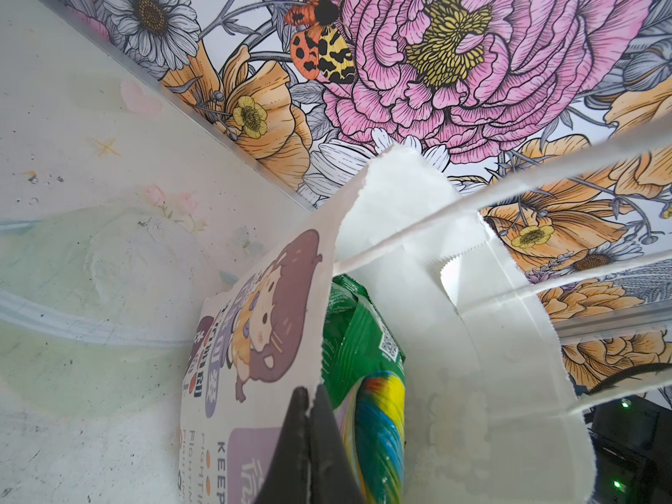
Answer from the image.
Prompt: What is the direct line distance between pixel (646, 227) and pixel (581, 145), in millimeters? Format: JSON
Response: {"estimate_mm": 222}

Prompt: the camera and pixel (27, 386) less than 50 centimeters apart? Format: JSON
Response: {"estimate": true}

